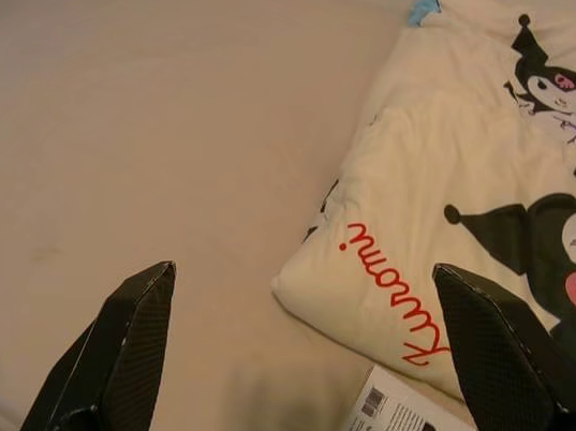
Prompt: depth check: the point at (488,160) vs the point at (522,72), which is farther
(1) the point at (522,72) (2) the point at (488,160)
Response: 1

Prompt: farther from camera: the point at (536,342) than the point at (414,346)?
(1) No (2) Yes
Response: 1

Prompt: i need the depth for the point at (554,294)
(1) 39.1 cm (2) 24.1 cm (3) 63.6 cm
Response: 1

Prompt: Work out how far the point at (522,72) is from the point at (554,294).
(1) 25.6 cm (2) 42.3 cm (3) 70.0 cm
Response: 2

